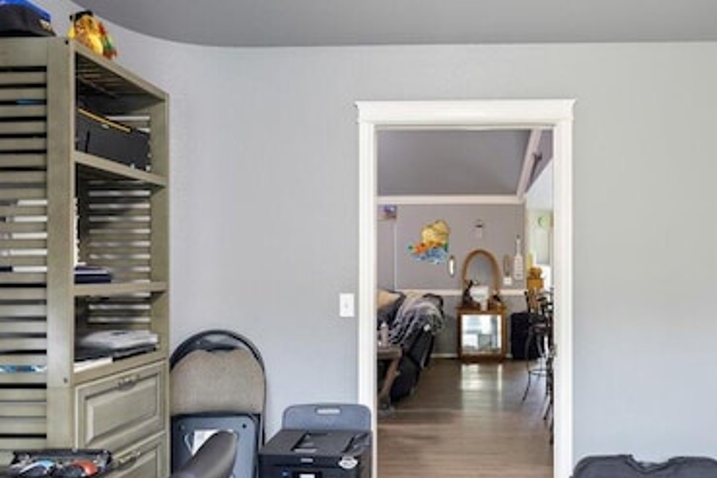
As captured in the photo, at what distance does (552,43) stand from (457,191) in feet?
19.7

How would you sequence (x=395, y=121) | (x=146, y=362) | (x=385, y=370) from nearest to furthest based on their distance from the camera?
(x=146, y=362) < (x=395, y=121) < (x=385, y=370)

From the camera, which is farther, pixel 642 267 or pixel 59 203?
pixel 642 267

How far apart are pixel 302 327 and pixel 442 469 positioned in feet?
5.22

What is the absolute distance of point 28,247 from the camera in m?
1.95

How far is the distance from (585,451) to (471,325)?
212 inches

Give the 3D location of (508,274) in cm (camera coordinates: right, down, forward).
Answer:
(237, 56, 833)

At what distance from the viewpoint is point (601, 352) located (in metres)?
2.52

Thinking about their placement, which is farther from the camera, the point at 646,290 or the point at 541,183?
the point at 541,183

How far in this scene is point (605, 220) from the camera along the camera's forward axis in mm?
2559

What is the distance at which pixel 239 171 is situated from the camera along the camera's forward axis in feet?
9.51

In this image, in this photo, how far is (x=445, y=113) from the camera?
2.68 meters

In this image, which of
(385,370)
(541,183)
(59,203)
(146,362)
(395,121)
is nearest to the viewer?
(59,203)

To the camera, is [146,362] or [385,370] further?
[385,370]

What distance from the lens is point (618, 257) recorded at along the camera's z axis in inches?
99.9

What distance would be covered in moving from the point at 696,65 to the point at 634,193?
0.70 m

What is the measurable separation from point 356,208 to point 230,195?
0.63 metres

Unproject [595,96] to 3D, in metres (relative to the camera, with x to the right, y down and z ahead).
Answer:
(1.18, -0.71, 2.59)

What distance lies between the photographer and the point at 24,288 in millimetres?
1964

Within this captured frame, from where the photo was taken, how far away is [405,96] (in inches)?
109

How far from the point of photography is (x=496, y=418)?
15.5 ft

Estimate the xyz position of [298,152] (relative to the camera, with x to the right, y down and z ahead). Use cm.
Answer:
(-28, -43, 286)

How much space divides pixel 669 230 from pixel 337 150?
170 cm
